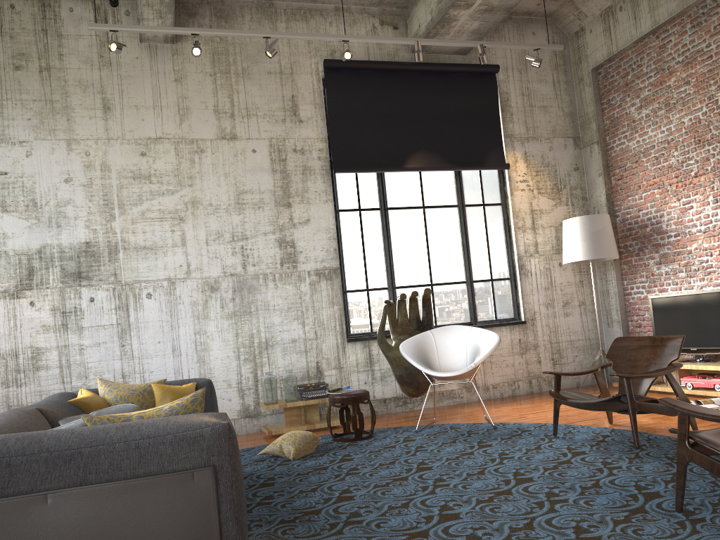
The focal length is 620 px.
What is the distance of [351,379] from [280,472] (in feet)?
8.94

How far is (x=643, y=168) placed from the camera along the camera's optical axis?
799cm

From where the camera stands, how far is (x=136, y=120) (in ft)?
23.7

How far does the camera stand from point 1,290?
6668 millimetres

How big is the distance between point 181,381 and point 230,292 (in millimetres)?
2610

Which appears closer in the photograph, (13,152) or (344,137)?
(13,152)

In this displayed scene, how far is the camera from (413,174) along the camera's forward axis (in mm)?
8275

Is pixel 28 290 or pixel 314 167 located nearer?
pixel 28 290

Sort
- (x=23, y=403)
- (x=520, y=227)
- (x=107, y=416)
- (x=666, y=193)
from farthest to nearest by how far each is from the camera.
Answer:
(x=520, y=227) > (x=666, y=193) > (x=23, y=403) > (x=107, y=416)

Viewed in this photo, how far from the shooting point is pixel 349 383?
7.68 meters

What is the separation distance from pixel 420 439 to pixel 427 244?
3126 millimetres

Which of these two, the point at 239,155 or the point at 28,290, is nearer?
the point at 28,290

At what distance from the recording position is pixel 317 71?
7.89 meters

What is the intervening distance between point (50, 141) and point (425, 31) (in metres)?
4.62

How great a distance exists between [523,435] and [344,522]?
2.54 m

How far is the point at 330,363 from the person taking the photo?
7.63 metres

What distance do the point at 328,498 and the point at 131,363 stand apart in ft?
12.2

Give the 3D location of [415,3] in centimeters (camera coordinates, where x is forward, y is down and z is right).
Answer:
(802, -368, 72)

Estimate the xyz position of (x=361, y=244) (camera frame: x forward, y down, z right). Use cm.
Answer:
(799, -59, 2)

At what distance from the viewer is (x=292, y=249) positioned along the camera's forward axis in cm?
761

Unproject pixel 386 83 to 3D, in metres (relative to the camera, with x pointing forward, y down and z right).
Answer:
(8.11, -2.69, 0.34)

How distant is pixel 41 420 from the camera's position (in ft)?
10.8

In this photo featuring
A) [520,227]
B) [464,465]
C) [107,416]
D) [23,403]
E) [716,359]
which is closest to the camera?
[107,416]
